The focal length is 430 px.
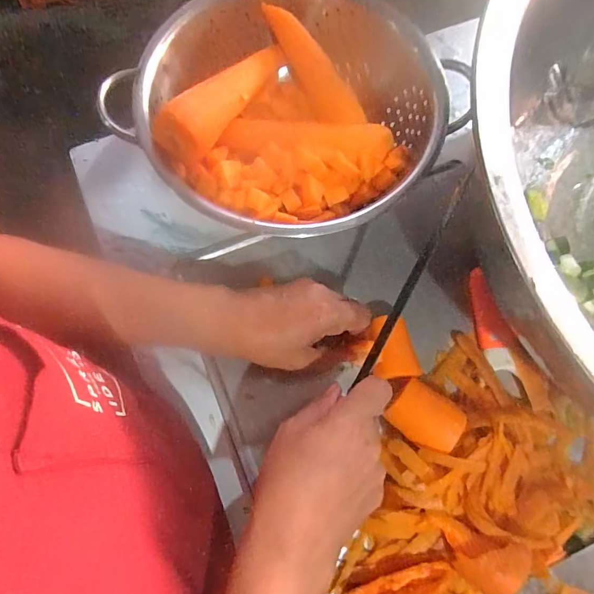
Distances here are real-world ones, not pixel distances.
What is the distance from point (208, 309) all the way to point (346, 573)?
0.244 meters

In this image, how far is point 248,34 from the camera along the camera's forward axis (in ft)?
1.435

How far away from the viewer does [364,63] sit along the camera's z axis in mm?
446

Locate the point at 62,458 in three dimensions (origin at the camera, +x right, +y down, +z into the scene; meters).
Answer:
(-0.107, 0.073, 0.184)

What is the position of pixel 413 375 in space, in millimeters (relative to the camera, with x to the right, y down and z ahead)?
(100, 69, 384)

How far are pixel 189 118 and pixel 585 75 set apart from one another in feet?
1.405

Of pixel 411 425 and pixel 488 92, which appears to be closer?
pixel 488 92

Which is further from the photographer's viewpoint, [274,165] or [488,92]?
[274,165]

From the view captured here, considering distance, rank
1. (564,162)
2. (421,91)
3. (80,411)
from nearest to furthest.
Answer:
1. (80,411)
2. (421,91)
3. (564,162)

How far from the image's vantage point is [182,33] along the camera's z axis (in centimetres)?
40.2

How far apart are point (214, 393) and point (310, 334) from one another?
12.4 centimetres

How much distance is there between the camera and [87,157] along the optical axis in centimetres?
44.1

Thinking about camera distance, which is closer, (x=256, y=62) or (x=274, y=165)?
(x=274, y=165)

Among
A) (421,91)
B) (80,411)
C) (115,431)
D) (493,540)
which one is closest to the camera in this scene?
(80,411)

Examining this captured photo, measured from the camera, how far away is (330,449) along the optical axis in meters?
0.262

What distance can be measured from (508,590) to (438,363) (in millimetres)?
181

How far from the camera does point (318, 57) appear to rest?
1.460ft

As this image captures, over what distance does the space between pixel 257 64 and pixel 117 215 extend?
0.205 metres

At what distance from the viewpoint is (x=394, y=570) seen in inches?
13.64

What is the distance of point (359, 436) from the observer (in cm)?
26.9

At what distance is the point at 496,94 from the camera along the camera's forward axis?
29.7 centimetres

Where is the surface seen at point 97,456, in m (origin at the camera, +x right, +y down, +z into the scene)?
(-0.102, 0.080, 0.206)

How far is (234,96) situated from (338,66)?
0.494 ft
